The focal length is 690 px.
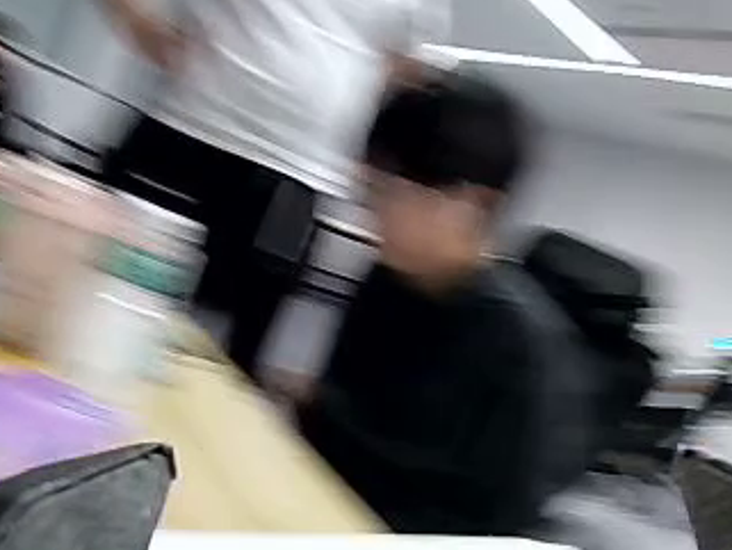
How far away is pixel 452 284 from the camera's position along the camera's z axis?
0.932 meters

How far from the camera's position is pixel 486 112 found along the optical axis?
34.97 inches

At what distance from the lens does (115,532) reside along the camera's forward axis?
7.9cm

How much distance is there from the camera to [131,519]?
83mm

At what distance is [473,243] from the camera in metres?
0.914

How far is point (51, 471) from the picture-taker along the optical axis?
73mm
